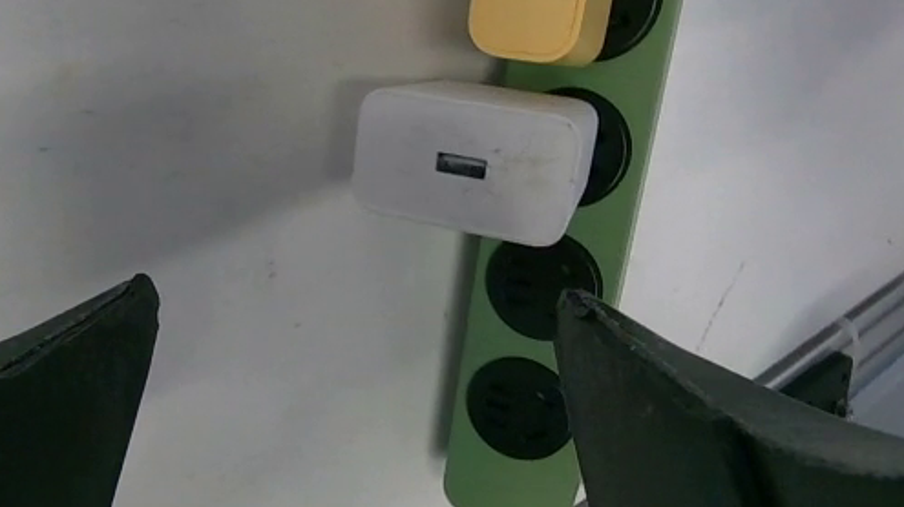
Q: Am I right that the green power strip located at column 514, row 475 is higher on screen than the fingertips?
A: No.
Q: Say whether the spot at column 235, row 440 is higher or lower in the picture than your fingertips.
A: The spot at column 235, row 440 is lower in the picture.
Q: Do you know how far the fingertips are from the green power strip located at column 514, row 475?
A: The gap is 13.0 centimeters.
